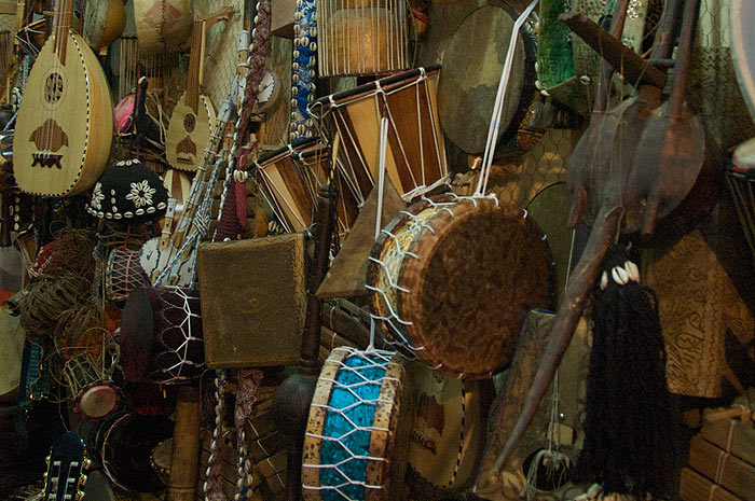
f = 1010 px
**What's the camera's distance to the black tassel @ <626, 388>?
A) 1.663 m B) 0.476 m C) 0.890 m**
A

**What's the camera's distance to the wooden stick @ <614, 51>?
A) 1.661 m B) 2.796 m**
A

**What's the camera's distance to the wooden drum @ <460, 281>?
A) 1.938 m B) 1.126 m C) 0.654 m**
A

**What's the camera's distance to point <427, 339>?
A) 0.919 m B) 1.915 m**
B

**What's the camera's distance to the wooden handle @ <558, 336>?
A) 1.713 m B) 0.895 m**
A

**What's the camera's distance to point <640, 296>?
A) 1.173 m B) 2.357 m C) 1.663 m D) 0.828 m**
C

